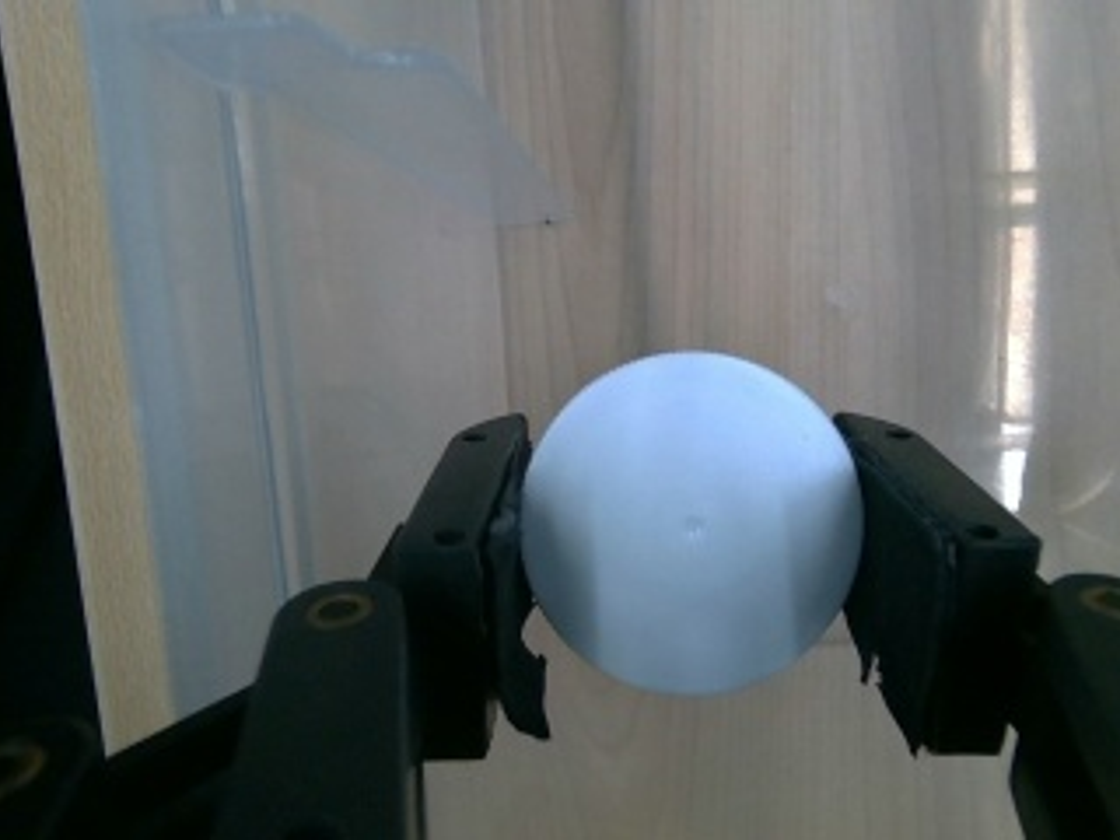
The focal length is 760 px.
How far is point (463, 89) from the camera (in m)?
0.151
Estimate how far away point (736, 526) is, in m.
0.076
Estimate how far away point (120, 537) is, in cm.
16.8
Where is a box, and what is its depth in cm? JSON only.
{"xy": [1104, 264], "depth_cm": 14.8}
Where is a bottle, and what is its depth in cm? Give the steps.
Position in the image: (687, 540)
Edges: (693, 351), (693, 694)
Span in pixels = 694 - 351 = 343 px
Actual span: about 3.6 cm
Depth = focal length * actual span / span in pixels = 760 * 3.6 / 343 = 8.0 cm
